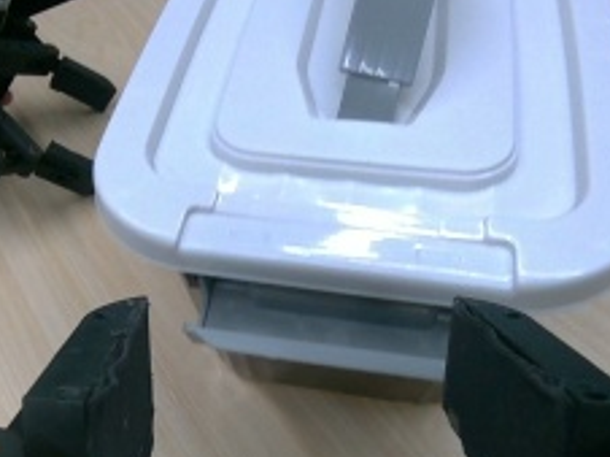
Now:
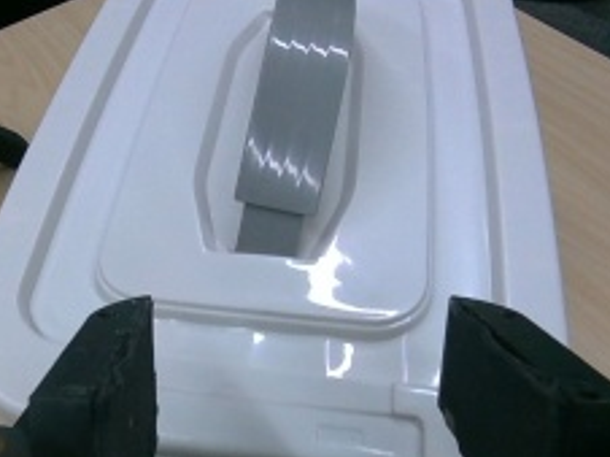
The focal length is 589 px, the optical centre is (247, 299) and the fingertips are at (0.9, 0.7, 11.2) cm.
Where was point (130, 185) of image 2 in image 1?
[240, 66]
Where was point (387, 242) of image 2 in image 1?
[475, 110]
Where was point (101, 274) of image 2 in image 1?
[217, 134]
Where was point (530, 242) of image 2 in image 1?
out of view
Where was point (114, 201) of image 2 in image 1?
[226, 80]
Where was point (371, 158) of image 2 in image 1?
[459, 44]
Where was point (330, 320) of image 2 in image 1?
[422, 170]
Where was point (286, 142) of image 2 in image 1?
[387, 20]
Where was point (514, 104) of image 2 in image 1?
[594, 2]
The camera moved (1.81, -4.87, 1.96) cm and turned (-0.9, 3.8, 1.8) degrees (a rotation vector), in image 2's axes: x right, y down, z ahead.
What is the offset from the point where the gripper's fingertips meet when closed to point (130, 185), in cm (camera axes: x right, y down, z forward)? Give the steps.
In image 1: (240, 66)
Lens distortion: small
Without the rotation = (240, 66) rotated by (0.9, -3.8, -1.8) degrees = (193, 55)
Shift in y = 55 - 185 = -130 px
Pixels from centre = 55 - 299 = -244 px
Depth = (focal length · move down - pixels from centre · move ahead) / shift = (589 · (-4.87) - (-244) · 1.96) / (-130) = (-2868.43 - (-478.24)) / (-130) = -2390.19 / (-130) = 18.4 cm
Right of the camera = (x - centre x) · depth / focal length = (130 - 247) · 18.4 / 589 = -3.7 cm
Down from the camera = (y - centre y) · depth / focal length = (185 - 299) · 18.4 / 589 = -3.6 cm
From the fingertips = (right, down, depth) - fingertips = (-3.7, -3.6, 18.4) - (0.9, 0.7, 11.2) = (-4.6, -4.3, 7.2) cm
Is that point where the fingertips would close? no
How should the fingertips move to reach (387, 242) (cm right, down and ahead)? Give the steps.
In image 1: (475, 110)
Lens distortion: small
Without the rotation = (475, 110) rotated by (0.9, -3.8, -1.8) degrees = (426, 98)
Shift in y = 98 - 242 = -144 px
Pixels from centre = 98 - 299 = -201 px
Depth = (focal length · move down - pixels from centre · move ahead) / shift = (589 · (-4.87) - (-201) · 1.96) / (-144) = (-2868.43 - (-393.96)) / (-144) = -2474.47 / (-144) = 17.2 cm
Right of the camera = (x - centre x) · depth / focal length = (387 - 247) · 17.2 / 589 = 4.1 cm
Down from the camera = (y - centre y) · depth / focal length = (242 - 299) · 17.2 / 589 = -1.7 cm
From the fingertips = (right, down, depth) - fingertips = (4.1, -1.7, 17.2) - (0.9, 0.7, 11.2) = (3.2, -2.4, 6.0) cm
Is that point where the fingertips would close? no
